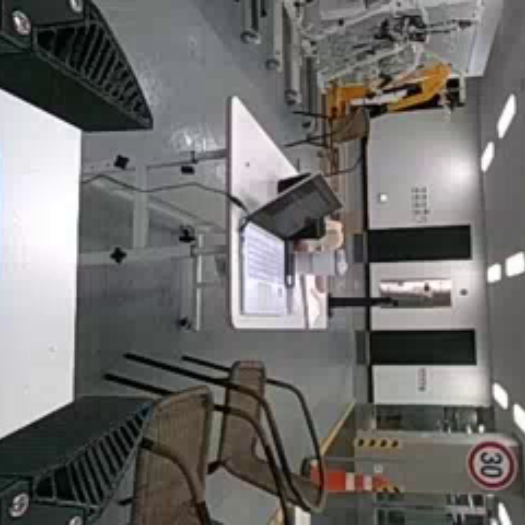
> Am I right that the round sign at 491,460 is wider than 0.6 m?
no
